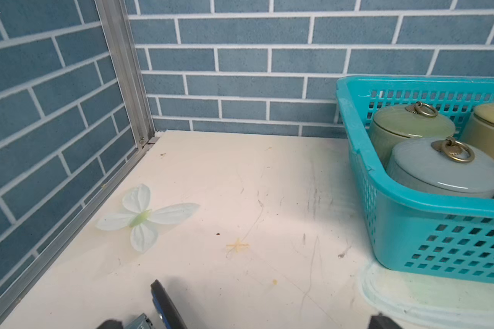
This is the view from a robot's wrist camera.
end effector aim correction toward the tea canister near [435, 165]: right by 15 cm, then up by 0 cm
camera depth of the tea canister near [435, 165]: 21 cm
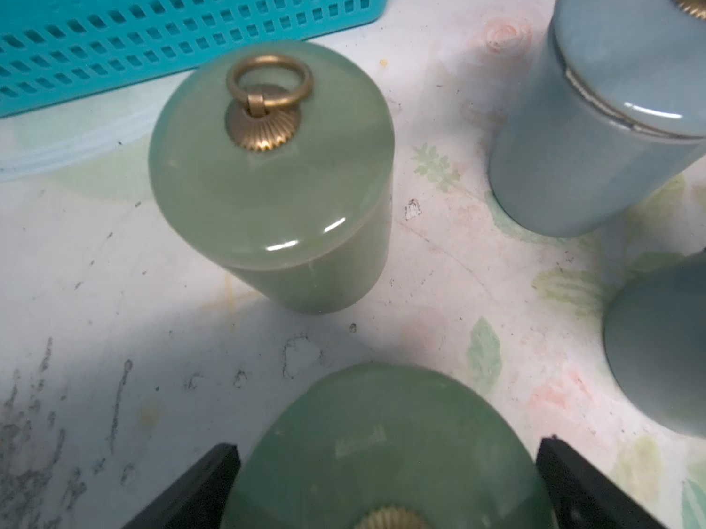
end effector aim correction toward the grey-blue tea canister near [659, 69]: right by 8 cm, then up by 10 cm
camera depth of the teal basket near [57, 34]: 17 cm
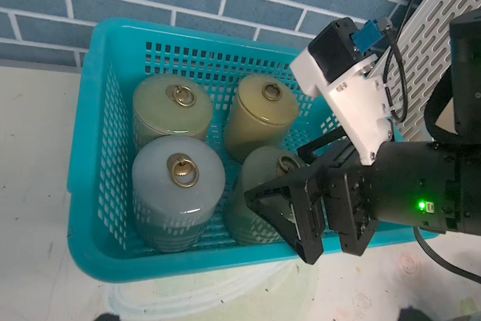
end effector aim correction toward the teal basket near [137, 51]: left by 14 cm, then up by 3 cm
camera depth of the teal basket: 33 cm
